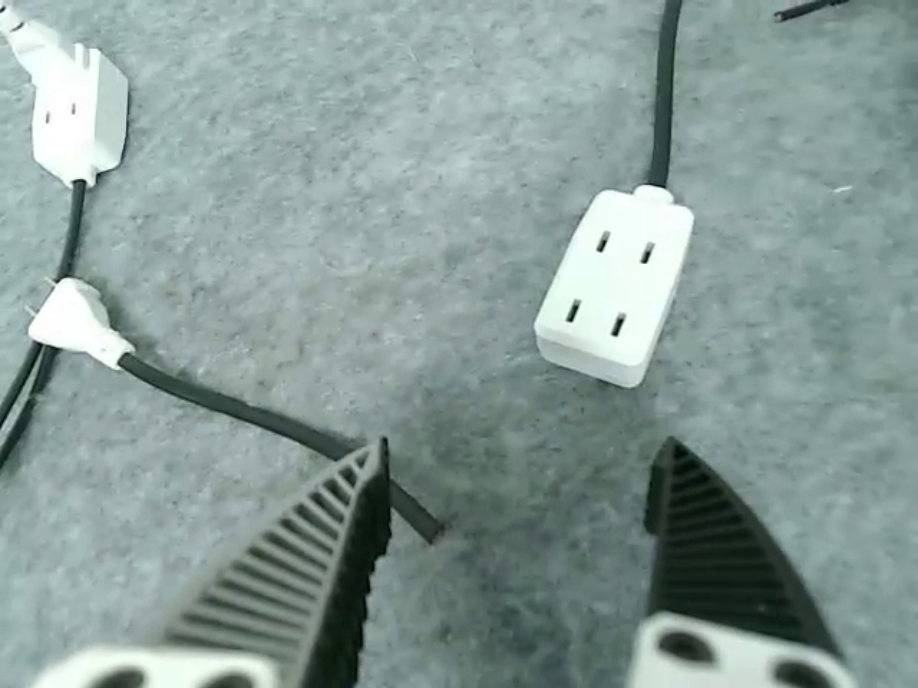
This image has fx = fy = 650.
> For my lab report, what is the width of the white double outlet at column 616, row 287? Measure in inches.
1.1 in
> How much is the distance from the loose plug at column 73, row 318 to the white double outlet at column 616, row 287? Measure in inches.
6.1 in
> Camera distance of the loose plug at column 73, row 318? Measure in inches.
7.6 in
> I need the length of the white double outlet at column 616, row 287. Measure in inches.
2.0 in
